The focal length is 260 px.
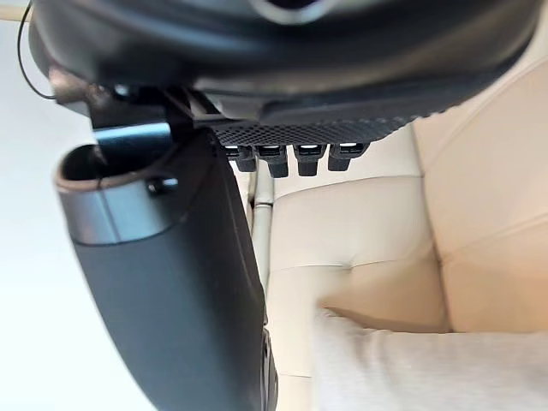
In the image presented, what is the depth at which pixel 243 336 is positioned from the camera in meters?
0.067

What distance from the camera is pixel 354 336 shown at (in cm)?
34.9

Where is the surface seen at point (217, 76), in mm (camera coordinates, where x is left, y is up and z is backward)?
(12, 25, -48)

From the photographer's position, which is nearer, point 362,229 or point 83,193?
point 83,193

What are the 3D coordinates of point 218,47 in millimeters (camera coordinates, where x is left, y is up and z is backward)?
(10, 27, -43)

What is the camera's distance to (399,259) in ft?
1.619

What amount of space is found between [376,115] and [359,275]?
49.8cm

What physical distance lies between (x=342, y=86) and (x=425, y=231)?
52.2 cm

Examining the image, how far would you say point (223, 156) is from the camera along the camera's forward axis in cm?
6.6

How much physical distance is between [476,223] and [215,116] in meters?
0.515

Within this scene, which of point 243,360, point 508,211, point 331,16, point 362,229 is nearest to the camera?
point 331,16

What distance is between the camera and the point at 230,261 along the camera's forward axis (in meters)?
0.064

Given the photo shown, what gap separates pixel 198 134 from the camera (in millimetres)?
58

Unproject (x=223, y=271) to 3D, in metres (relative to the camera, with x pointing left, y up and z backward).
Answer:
(0.013, -0.015, -0.060)

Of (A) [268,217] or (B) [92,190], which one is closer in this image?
(B) [92,190]

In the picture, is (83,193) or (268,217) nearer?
(83,193)

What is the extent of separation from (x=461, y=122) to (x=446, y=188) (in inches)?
4.95

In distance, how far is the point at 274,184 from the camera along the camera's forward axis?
0.778 m

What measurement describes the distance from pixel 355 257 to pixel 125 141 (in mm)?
531

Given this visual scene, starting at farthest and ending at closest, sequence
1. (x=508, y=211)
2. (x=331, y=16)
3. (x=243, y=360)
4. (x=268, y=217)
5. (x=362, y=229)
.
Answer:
(x=268, y=217), (x=362, y=229), (x=508, y=211), (x=243, y=360), (x=331, y=16)

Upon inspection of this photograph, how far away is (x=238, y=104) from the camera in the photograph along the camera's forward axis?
0.184 feet

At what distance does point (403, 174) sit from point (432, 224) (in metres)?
0.126

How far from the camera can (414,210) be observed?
521 mm
